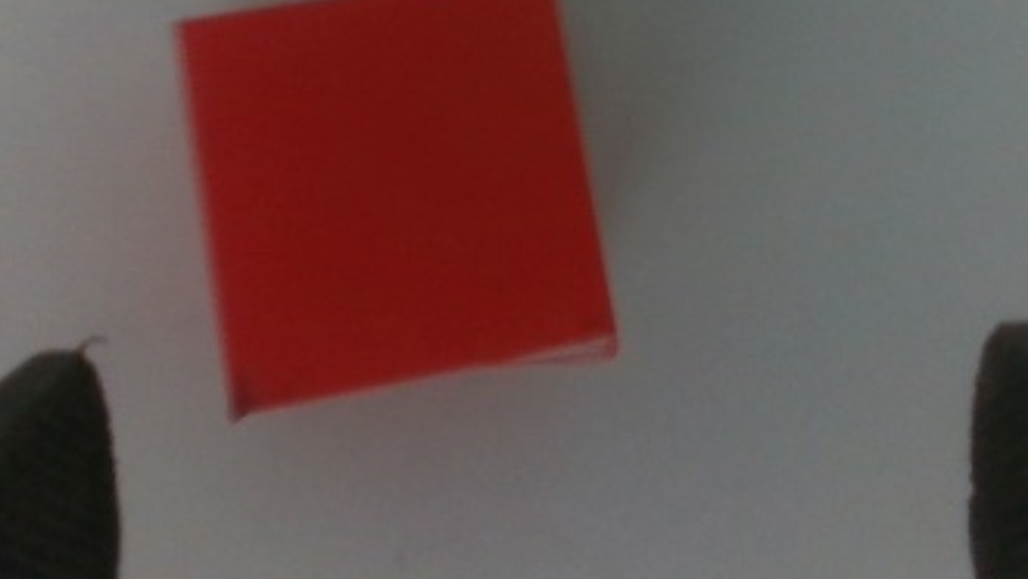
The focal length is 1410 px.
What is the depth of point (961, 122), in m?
0.24
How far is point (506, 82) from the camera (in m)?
0.18
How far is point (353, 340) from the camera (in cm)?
17.6
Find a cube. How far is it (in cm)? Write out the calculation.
Position in the image: (397, 191)
Edges: (204, 220), (582, 157)
Size in the image = √((582 - 204)² + (220 - 157)²) = 383 px
True size ≈ 4.9 cm
Distance from the camera = focal length × true size / size in the image = 1410 × 4.9 / 383 = 18.0 cm
